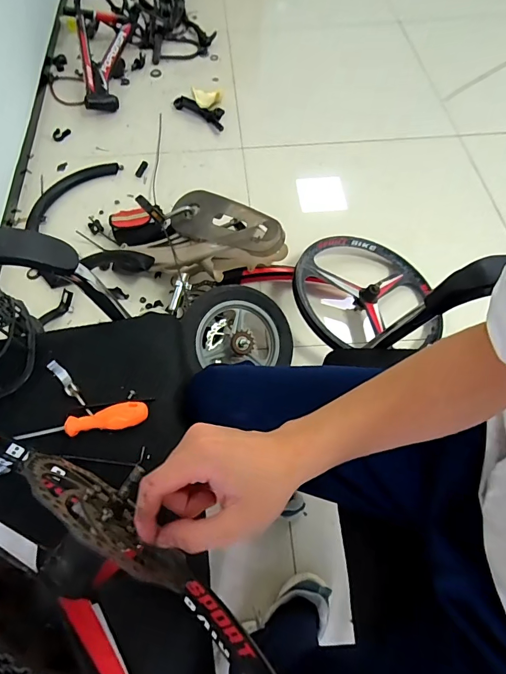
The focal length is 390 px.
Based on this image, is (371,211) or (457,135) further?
(371,211)

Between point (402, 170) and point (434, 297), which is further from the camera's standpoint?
point (402, 170)

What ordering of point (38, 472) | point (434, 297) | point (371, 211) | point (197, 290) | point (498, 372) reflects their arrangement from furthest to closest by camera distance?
point (371, 211), point (197, 290), point (434, 297), point (498, 372), point (38, 472)

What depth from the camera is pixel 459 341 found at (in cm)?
36.2

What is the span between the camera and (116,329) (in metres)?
0.579

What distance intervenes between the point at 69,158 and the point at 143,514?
4.653ft

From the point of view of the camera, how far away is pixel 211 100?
1.453 metres

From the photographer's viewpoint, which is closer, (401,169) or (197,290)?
(197,290)

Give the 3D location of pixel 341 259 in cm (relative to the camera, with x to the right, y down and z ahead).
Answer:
(25.6, -23.5, 118.1)

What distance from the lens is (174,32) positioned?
1.561 metres

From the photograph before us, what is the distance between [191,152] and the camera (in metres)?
1.370

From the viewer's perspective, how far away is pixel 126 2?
153.5 centimetres

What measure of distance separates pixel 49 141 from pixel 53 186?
26.7cm

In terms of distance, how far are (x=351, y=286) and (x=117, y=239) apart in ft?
2.295

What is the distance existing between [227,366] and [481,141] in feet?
4.698

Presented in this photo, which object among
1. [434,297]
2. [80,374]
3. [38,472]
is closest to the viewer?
[38,472]

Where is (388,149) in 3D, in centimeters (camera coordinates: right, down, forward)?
(49.0, -69.4, 144.8)

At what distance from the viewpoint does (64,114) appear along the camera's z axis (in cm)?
138.8

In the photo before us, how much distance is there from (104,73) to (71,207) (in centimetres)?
64.3

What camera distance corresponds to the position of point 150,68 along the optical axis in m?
1.514

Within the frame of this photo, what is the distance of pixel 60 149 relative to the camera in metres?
1.327

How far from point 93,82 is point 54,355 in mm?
1298

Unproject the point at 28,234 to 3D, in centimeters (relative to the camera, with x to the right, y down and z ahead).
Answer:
(-25.9, -11.8, 42.3)
